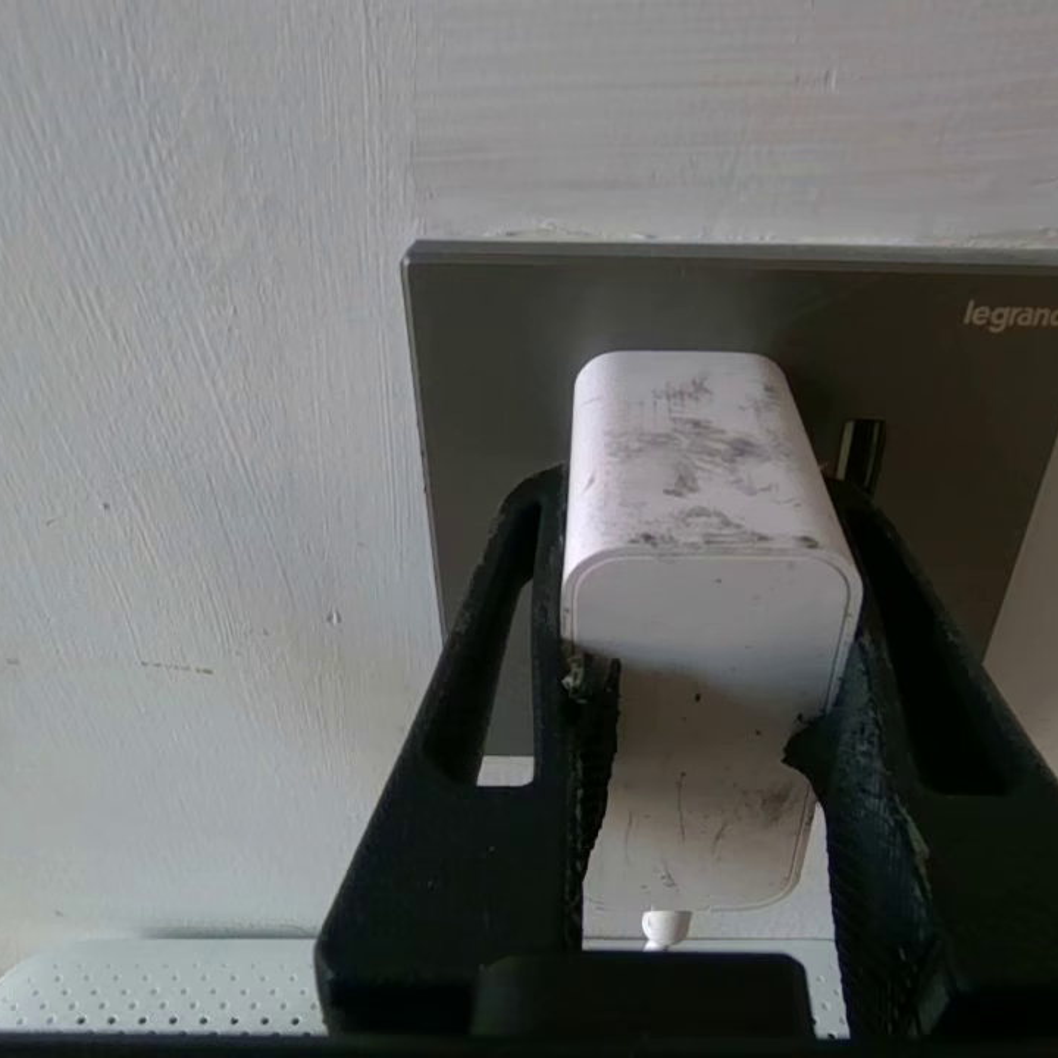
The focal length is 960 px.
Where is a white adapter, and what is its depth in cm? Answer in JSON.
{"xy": [711, 592], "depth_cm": 9.5}
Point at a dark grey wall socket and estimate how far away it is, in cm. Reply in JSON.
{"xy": [927, 343], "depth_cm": 12.2}
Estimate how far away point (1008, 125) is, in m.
0.118
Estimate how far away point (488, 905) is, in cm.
7.0
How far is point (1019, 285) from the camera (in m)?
0.118
